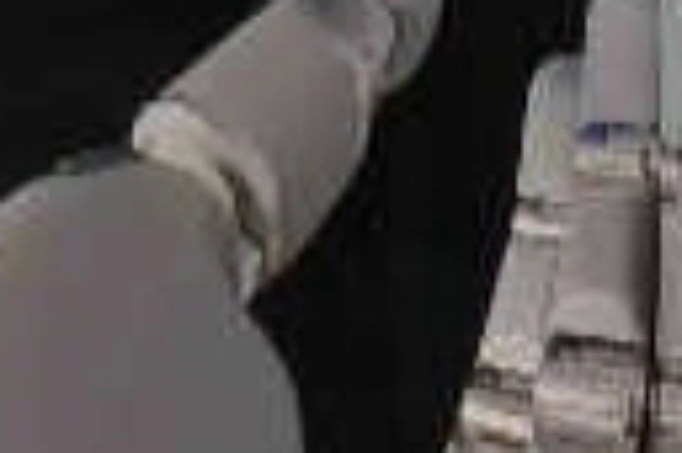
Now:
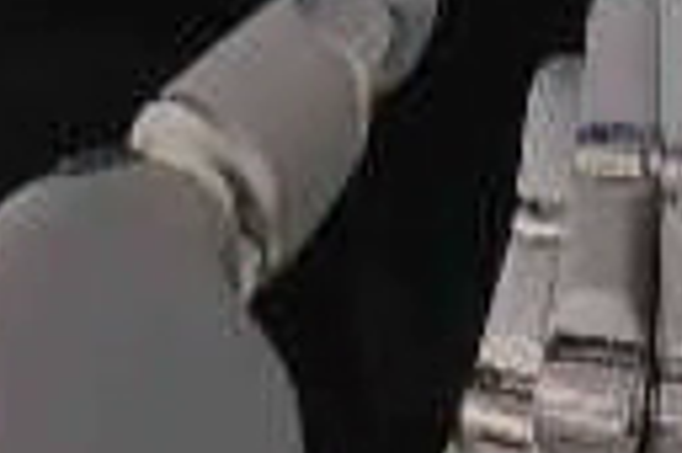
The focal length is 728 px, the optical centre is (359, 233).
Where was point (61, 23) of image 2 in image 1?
[106, 39]
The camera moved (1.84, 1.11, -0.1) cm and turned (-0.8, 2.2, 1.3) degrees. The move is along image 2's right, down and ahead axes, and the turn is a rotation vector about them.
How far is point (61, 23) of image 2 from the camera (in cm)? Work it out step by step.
In image 1: (106, 39)
Lens distortion: too large to triangulate
Depth by eye ≈ 84.4 cm
